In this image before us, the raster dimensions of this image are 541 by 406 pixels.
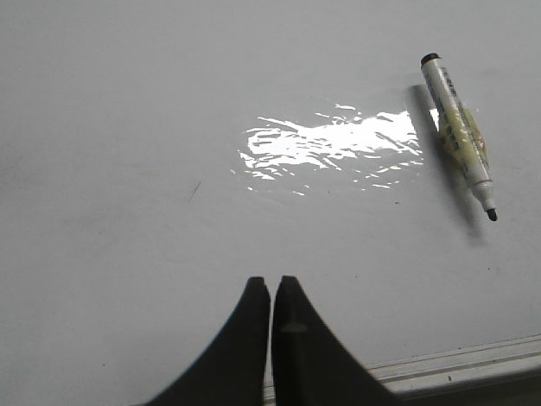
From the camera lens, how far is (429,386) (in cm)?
23.5

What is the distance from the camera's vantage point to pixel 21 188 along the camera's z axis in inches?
10.52

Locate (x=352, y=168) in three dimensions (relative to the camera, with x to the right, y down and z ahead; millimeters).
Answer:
(54, -23, 282)

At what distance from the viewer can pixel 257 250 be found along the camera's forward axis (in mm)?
259

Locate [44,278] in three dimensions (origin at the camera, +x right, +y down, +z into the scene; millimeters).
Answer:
(-129, 43, 248)

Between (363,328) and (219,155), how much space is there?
0.455ft

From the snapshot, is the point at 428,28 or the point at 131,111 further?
the point at 428,28

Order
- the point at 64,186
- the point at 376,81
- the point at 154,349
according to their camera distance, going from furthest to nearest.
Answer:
the point at 376,81, the point at 64,186, the point at 154,349

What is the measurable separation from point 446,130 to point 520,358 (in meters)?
0.147

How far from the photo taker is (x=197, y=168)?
0.909 feet

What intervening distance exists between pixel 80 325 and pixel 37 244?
0.056 metres

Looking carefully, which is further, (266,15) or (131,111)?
(266,15)

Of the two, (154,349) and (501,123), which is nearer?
(154,349)

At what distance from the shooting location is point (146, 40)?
0.315 meters

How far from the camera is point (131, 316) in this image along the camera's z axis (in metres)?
0.242

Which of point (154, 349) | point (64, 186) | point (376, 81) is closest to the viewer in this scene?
point (154, 349)

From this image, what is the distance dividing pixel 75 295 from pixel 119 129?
0.110m

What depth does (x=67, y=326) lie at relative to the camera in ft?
0.785

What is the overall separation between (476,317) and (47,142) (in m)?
0.286

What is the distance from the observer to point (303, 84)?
0.306m

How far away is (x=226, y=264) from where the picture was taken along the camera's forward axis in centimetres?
25.6

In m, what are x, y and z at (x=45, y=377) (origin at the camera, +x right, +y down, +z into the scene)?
(-0.118, 0.092, 0.230)

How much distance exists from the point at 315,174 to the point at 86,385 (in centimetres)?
17.6
